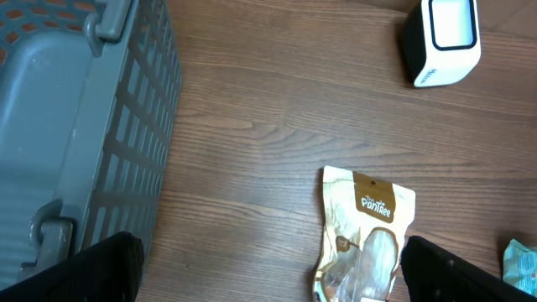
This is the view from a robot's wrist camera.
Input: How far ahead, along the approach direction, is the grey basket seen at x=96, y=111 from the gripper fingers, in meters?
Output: 0.076m
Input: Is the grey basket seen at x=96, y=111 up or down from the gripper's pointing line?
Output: Up
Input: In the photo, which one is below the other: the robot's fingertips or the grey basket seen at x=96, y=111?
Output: The robot's fingertips
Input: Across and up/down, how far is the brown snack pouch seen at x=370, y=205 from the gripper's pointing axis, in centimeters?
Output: Right by 13.7cm, down by 15.7cm
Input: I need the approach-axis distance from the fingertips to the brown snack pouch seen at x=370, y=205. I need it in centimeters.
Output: 23.1cm
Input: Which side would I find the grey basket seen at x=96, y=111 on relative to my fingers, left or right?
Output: Left
